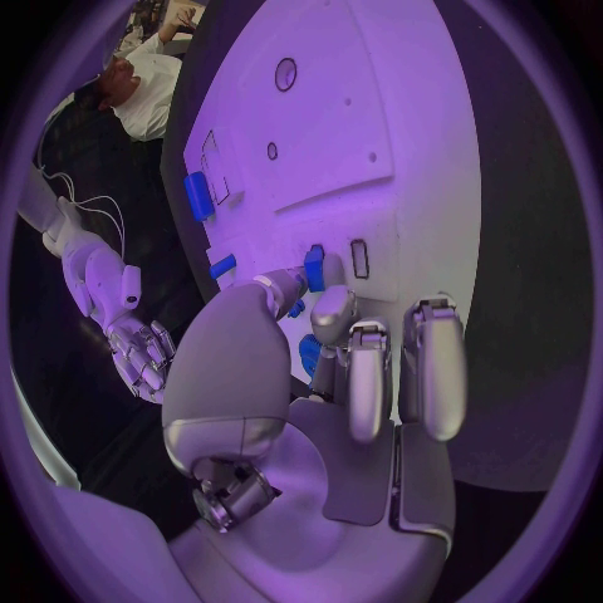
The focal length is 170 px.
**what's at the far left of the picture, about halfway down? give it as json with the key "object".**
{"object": "robot arm with a hand"}

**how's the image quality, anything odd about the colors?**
there's a strong purple tint over the picture, with dark, vignetted corners.

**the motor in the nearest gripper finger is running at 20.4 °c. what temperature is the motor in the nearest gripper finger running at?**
20.4 °c

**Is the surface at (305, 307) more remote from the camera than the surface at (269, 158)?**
yes

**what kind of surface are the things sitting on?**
they're on a pale table with rounded edges that looks purplish in the light.

